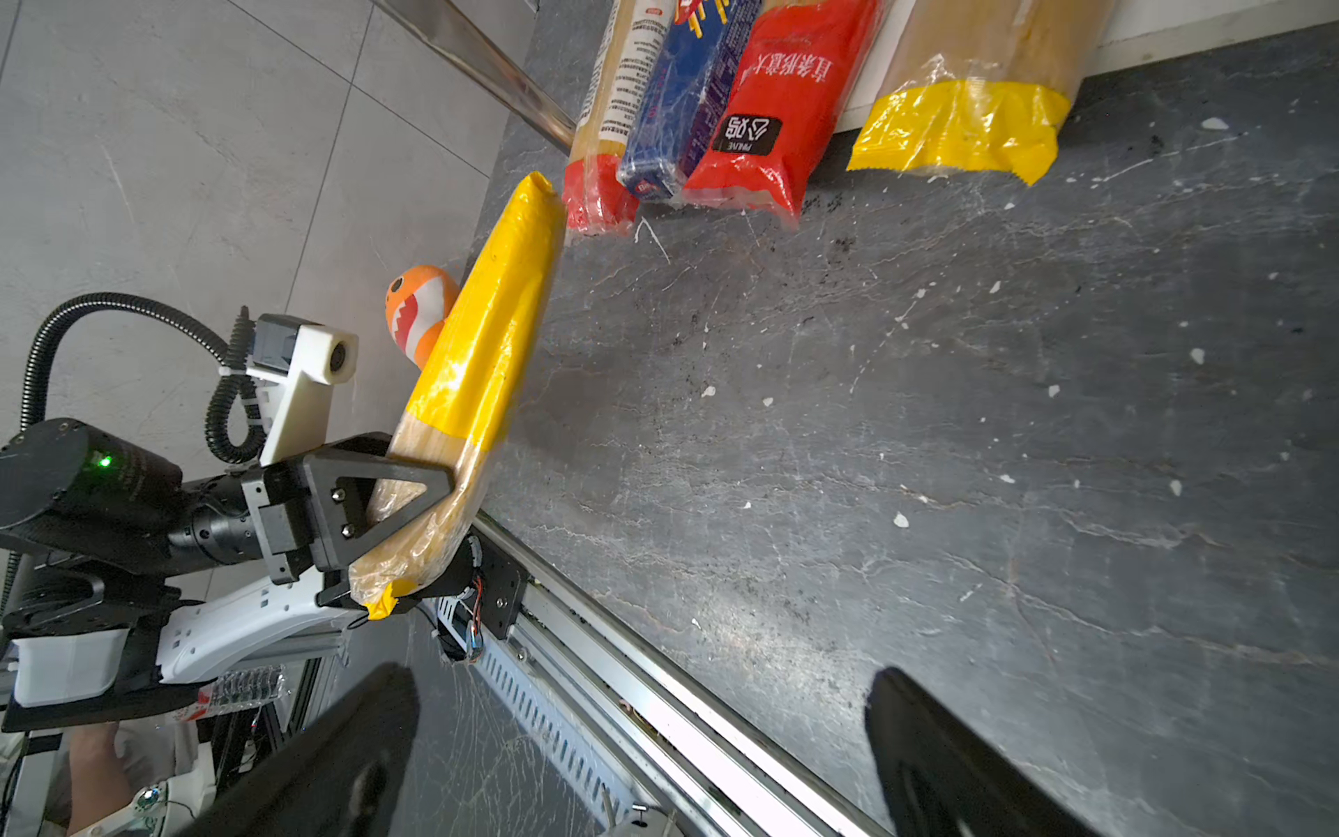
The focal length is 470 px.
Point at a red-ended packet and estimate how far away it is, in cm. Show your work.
Location: (811, 39)
Edge pixels: (736, 80), (835, 121)
Apparent size = sqrt((835 - 736)^2 + (121 - 80)^2) = 107 px
Physical size: about 6.2 cm
Depth = focal length * physical size / apparent size = 470 * 6.2 / 107 = 27.2 cm
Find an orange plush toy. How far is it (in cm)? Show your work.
Location: (420, 298)
Edge pixels: (398, 345), (435, 266)
Apparent size = sqrt((435 - 398)^2 + (345 - 266)^2) = 87 px
Physical size: about 10.3 cm
Depth = focal length * physical size / apparent size = 470 * 10.3 / 87 = 55.6 cm
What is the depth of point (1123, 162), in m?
0.239
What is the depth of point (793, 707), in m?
0.293
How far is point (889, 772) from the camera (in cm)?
8.6
